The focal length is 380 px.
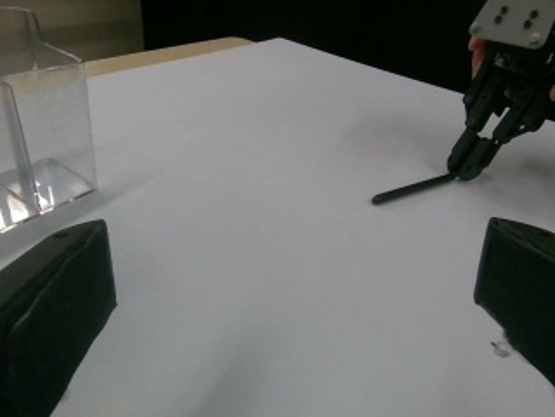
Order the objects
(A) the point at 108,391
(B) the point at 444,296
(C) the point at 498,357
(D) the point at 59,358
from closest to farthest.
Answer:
1. (D) the point at 59,358
2. (A) the point at 108,391
3. (C) the point at 498,357
4. (B) the point at 444,296

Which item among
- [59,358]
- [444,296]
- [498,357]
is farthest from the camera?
[444,296]

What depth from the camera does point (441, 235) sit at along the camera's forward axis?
11.39 inches

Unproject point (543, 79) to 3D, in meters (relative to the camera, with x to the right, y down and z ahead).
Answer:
(0.212, -0.103, 0.310)

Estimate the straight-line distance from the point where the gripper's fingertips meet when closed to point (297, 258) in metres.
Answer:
0.127

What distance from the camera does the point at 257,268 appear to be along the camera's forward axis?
0.736 feet

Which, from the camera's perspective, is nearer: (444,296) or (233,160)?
(444,296)

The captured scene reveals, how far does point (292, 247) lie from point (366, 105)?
12.00 inches

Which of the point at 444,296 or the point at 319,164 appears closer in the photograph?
the point at 444,296

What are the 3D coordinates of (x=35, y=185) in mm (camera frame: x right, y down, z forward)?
(-139, -13, 207)

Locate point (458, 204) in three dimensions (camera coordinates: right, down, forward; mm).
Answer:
(156, -4, 332)

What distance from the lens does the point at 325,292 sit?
0.220m

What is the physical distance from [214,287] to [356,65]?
1.722 feet

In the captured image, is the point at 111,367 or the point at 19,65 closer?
the point at 111,367

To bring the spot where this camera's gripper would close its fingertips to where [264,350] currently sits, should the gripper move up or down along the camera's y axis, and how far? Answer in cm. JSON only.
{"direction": "down", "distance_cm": 6.1}

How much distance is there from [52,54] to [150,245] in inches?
4.93

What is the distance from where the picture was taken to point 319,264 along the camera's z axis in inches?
9.36

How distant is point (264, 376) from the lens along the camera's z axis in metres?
0.172

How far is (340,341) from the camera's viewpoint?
195 millimetres

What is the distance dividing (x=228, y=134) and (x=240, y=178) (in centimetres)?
7.3

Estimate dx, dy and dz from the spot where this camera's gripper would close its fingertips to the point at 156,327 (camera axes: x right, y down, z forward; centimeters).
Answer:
(-6.2, 5.0, 6.5)

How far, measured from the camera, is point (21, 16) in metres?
0.211

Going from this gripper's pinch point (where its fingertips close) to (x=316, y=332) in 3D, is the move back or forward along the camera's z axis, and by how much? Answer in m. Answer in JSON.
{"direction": "forward", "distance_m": 0.083}

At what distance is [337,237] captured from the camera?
0.263 meters

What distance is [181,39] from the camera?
1.479 meters

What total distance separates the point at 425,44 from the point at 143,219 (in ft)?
3.396

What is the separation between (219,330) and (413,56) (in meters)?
1.083
